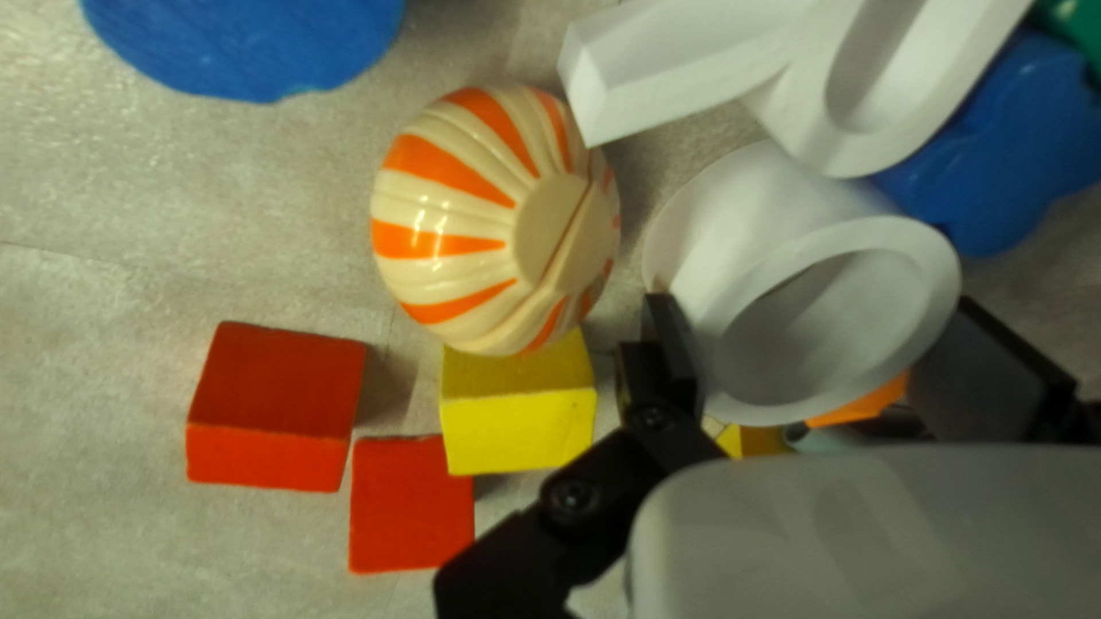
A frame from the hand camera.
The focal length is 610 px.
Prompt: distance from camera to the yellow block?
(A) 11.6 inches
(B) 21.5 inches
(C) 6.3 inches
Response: C

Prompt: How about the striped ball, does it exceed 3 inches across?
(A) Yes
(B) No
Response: B

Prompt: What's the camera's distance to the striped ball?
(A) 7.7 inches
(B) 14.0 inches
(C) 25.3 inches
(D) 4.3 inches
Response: D

